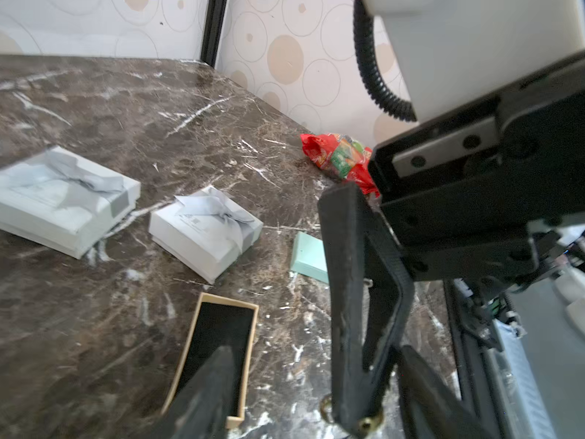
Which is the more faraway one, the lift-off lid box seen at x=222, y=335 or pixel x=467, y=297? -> pixel x=467, y=297
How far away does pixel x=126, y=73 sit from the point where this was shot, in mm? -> 462
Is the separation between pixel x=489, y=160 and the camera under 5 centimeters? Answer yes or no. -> No.
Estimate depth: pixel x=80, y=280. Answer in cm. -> 20.8
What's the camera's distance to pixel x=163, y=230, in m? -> 0.234
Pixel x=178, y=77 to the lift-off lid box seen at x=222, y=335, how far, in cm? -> 52.7
